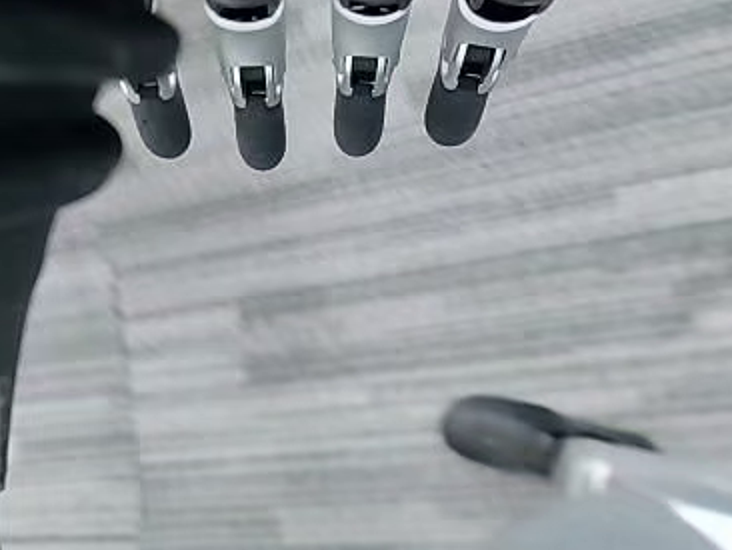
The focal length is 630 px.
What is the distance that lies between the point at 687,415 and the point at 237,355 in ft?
1.330

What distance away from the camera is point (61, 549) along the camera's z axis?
70.0 cm

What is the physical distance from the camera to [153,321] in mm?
681

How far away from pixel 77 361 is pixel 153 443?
0.443 feet

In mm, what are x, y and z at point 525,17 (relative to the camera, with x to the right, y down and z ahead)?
(30, -51, 137)

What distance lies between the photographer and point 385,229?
637 mm

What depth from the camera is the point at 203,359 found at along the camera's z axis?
670 millimetres

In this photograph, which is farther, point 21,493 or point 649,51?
point 21,493

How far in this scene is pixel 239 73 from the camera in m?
0.161

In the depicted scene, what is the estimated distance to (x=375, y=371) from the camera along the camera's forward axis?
639 mm

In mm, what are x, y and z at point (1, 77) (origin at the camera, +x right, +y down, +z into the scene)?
(-32, -18, 51)

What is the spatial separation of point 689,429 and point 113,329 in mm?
564

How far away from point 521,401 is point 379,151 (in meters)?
0.268

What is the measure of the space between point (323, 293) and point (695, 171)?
330 millimetres

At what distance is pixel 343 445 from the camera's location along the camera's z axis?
64.5 cm

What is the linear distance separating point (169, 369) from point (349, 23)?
1.962 feet

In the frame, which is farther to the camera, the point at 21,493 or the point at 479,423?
the point at 21,493

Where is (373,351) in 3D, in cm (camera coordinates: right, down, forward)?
(0.5, 7.5, 63.9)

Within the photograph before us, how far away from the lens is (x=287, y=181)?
0.654 meters

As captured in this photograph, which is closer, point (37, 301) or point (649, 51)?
point (649, 51)

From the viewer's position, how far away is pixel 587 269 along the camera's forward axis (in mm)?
609
